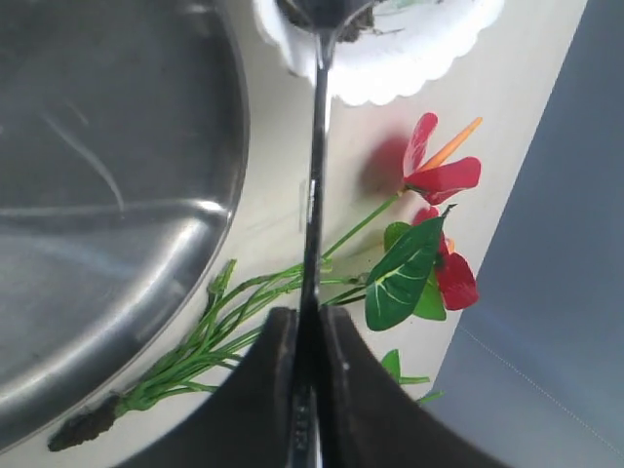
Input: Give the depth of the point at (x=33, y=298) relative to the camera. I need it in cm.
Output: Roughly 20.9cm.
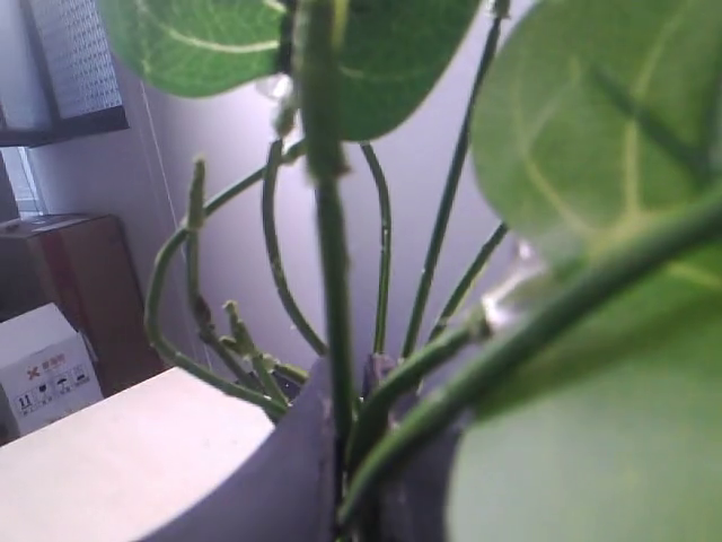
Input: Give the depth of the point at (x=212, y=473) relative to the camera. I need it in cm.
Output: Roughly 60.2cm.
